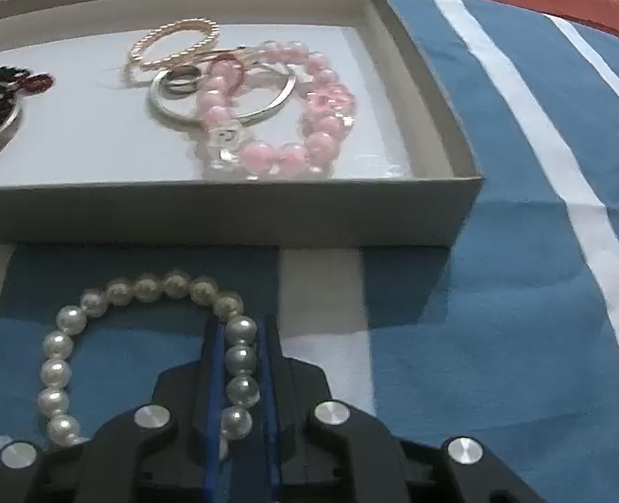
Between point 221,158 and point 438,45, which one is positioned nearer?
point 221,158

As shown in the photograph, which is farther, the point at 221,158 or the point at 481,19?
the point at 481,19

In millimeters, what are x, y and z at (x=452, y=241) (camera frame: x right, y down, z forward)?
(52, -3, 150)

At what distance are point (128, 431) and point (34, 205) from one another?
8.9cm

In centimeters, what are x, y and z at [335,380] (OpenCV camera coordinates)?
(0.8, 3.7, 12.3)

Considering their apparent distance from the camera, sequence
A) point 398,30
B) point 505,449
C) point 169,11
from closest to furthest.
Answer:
point 505,449, point 398,30, point 169,11

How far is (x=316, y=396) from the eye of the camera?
89 mm

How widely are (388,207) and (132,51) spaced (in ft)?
0.581

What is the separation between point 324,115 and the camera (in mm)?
175

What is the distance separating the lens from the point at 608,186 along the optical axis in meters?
0.186

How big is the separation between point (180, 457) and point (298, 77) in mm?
183

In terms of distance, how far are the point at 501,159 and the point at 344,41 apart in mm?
119

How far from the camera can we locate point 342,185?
122 millimetres

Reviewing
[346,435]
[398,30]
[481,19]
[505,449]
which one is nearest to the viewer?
[346,435]

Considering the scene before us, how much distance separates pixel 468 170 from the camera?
0.441 feet

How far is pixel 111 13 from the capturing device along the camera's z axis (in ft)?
0.787

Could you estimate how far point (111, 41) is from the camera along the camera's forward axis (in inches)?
9.07

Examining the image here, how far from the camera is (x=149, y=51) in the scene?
0.734ft

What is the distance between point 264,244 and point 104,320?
2.30 inches

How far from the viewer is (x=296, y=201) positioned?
126 mm

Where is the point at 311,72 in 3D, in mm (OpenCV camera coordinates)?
(3, -87, 200)

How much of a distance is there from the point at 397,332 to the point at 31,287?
0.410 ft

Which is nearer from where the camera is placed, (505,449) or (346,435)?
(346,435)
